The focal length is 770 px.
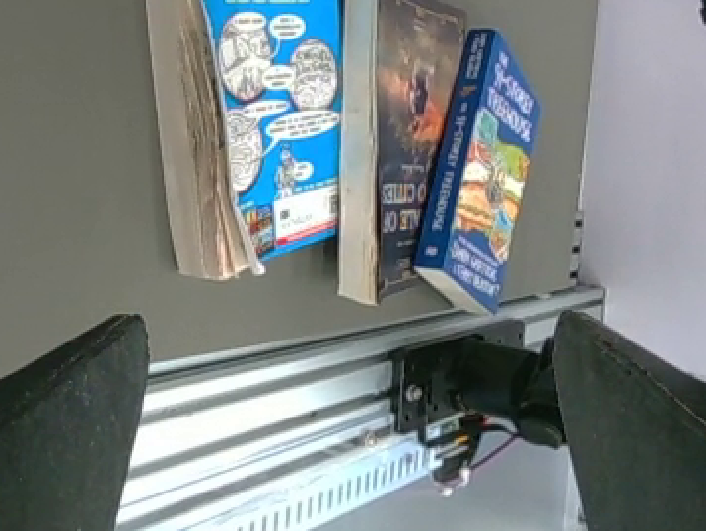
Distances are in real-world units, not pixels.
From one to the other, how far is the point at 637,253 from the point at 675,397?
32.84 inches

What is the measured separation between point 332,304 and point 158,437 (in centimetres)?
15.7

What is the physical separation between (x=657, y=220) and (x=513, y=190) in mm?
289

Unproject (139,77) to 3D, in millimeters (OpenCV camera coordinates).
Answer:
(-112, -98, 396)

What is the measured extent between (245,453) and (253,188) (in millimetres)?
176

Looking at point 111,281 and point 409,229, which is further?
point 409,229

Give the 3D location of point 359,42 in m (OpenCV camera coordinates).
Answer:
(0.004, -0.139, 0.475)

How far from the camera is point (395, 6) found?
1.613 ft

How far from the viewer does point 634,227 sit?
34.64 inches

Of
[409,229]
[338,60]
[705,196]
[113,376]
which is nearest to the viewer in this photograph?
[113,376]

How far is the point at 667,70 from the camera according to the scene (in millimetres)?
837

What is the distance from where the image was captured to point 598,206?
2.950 ft

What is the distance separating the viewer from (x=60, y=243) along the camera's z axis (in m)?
0.38

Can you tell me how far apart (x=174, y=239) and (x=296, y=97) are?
0.11 metres

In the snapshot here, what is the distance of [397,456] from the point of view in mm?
631

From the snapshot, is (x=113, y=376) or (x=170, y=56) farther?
(x=170, y=56)

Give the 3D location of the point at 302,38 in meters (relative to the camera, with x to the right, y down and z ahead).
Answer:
(-0.030, -0.134, 0.450)

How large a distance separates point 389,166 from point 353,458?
0.737 feet

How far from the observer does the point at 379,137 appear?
491 mm

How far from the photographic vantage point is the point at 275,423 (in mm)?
517

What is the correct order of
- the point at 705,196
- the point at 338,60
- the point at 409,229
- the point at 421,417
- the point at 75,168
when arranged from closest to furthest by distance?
the point at 75,168 < the point at 338,60 < the point at 409,229 < the point at 421,417 < the point at 705,196

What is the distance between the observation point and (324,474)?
1.837ft

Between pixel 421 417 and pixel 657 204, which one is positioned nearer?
pixel 421 417
